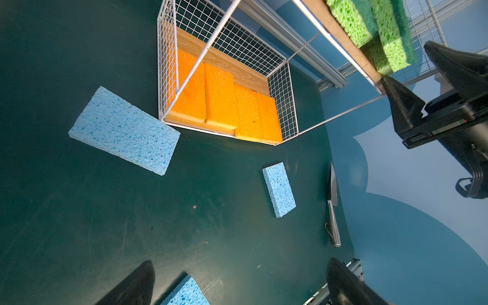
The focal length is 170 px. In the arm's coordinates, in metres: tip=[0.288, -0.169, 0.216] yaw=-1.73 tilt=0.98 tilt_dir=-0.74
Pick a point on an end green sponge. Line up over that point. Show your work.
End green sponge: pixel (391, 47)
Going straight down, the gripper lands at: (151, 234)
Offset right in the image ≈ 0.150 m
Offset up in the image ≈ 0.186 m
Image right, in the arm's axes = (cos(yaw), sin(yaw)) = (cos(-1.73), sin(-1.73)) = (-0.159, -0.987)
Image up, in the arm's axes = (-sin(yaw), cos(yaw)) = (0.987, -0.159)
Move = offset right · image right + offset up · image up = 0.150 · (-0.159, -0.987) + 0.186 · (0.987, -0.159) = (0.160, -0.178) m
New position = tip + move = (0.288, -0.169) + (0.160, -0.178) = (0.448, -0.347) m
Distance to move = √(0.160² + (-0.178)²) = 0.239 m
Lined up to begin with (within 0.02 m)? 0.239 ≥ 0.02, so no
